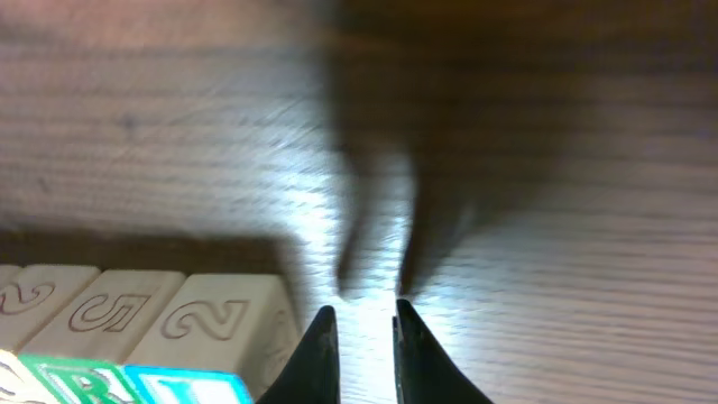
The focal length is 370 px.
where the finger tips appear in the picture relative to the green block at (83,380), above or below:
Above.
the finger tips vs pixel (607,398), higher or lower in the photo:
Higher.
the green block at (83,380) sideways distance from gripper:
Left 6.8 centimeters.
